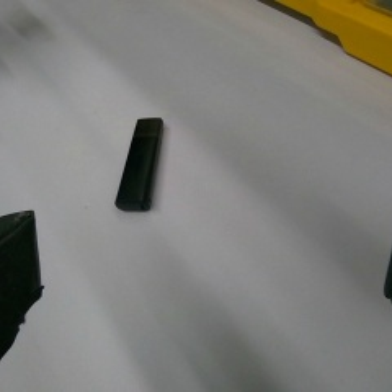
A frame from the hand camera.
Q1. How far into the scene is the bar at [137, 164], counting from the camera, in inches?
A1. 7.7 inches.

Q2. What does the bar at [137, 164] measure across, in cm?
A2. Around 1.8 centimetres across.

